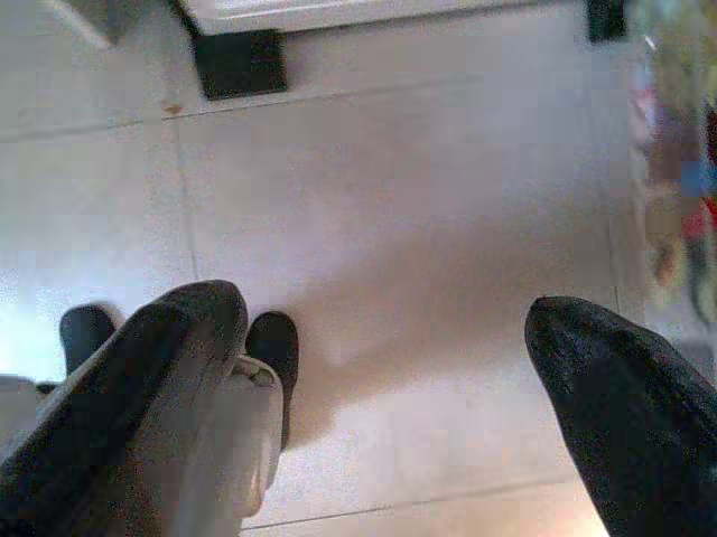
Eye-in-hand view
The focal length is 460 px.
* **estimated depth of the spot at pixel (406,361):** 62.3 centimetres
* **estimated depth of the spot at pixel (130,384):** 6.3 centimetres
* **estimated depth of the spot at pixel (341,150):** 62.1 centimetres
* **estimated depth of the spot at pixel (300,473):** 62.6 centimetres
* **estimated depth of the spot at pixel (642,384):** 6.8 centimetres
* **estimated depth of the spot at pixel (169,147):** 61.8 centimetres
